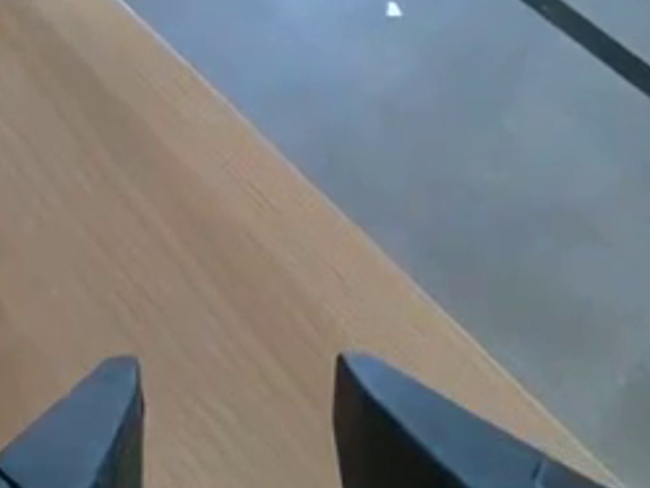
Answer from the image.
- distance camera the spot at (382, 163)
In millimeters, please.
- About 1604 mm.
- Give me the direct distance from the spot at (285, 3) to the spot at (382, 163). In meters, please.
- About 0.438 m.
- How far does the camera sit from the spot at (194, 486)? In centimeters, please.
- About 24.9 cm.
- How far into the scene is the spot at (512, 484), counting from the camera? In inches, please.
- About 2.9 in.
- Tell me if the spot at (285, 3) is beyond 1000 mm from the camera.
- Yep.
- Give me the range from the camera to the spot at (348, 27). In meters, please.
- About 1.781 m.
